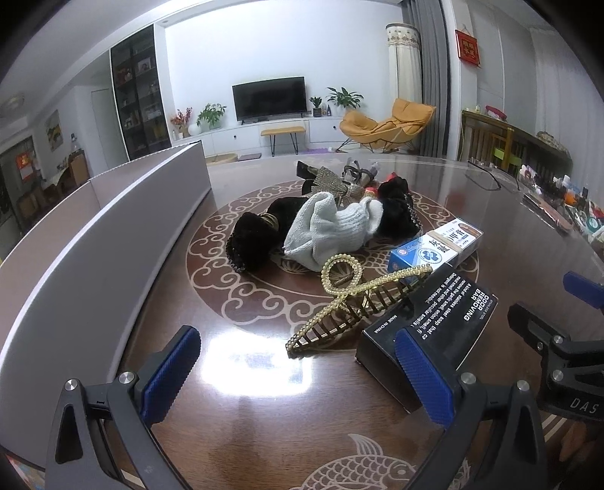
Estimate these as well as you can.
Can you see whether the surface at (x=236, y=67) or the surface at (x=252, y=279) is farther from the camera?

Between the surface at (x=252, y=279) and the surface at (x=236, y=67), the one that lies farther from the camera is the surface at (x=236, y=67).

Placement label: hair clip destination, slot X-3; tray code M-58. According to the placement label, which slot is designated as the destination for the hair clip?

The designated destination for the hair clip is slot X-3.

nearer the camera? the white knitted cloth at (x=331, y=229) or the surface at (x=456, y=339)

When the white knitted cloth at (x=331, y=229) and the surface at (x=456, y=339) are compared by distance to the camera, the closer is the surface at (x=456, y=339).

Out of the round brown table at (x=241, y=407) and the grey-white open storage box at (x=113, y=234), which one is the farther away?

Checking the round brown table at (x=241, y=407) against the grey-white open storage box at (x=113, y=234), the farther from the camera turns out to be the grey-white open storage box.

Where along the depth axis is the blue-white ointment box at (x=434, y=247), counting from the camera?

Measured from the camera, the blue-white ointment box at (x=434, y=247) is 19.0 centimetres away.

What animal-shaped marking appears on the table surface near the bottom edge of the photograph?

A fish with scales

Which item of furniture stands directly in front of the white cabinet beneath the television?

A small wooden bench stands in front of the white cabinet.

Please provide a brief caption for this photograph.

Robot gripper over a cluttered brown table

